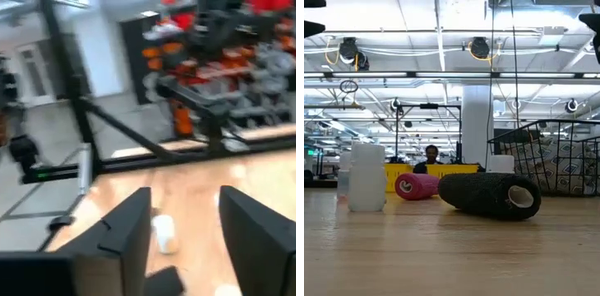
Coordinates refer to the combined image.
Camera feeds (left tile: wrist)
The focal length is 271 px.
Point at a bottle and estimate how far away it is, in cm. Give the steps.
Location: (163, 233)
Endpoints: (161, 215), (168, 253)
Apparent span = √((168 − 161)² + (253 − 215)²) = 39 px
Actual span ≈ 6.5 cm
Distance from the camera = focal length × actual span / apparent span = 271 × 6.5 / 39 = 45.2 cm
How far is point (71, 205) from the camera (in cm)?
70.6
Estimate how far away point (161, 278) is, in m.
0.39
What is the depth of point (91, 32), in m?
4.57
